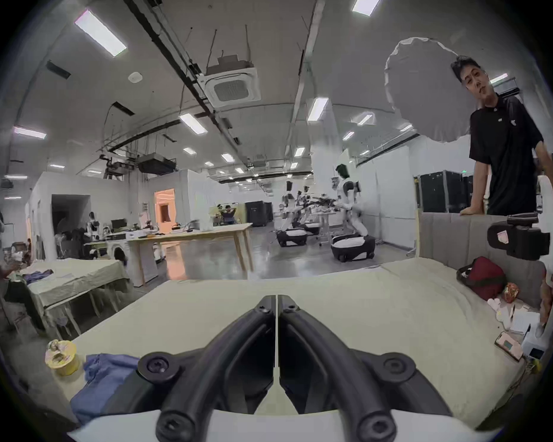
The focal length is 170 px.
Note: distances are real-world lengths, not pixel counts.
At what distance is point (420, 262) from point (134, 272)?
3.31 meters

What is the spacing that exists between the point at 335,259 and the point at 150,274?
3065mm

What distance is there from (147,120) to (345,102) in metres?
7.59

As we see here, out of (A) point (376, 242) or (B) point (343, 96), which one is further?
(B) point (343, 96)

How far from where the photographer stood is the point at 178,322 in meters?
0.60

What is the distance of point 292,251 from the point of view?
354.1 cm

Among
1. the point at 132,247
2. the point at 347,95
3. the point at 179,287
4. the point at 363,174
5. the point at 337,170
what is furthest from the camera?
the point at 347,95

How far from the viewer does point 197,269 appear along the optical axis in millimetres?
2890

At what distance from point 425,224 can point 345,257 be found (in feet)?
5.22

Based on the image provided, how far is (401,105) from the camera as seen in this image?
0.95m

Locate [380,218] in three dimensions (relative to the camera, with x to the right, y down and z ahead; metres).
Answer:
(2.168, -0.049, 3.091)

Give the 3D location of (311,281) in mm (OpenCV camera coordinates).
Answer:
(219, 376, 986)

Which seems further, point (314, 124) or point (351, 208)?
point (314, 124)

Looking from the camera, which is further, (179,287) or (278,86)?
(278,86)

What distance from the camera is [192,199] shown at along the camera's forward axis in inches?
264.65

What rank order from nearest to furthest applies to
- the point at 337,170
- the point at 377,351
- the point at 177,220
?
the point at 377,351
the point at 337,170
the point at 177,220

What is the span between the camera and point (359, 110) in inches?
231.52

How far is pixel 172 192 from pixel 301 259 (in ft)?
21.26

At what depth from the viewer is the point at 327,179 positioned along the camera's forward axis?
5.78 metres

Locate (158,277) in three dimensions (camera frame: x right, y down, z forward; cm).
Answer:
(-201.9, 96.5, 233.0)

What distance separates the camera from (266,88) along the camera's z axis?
447.5cm

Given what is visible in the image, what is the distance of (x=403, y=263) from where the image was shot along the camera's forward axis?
3.183 ft

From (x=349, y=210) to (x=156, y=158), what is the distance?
21.629ft
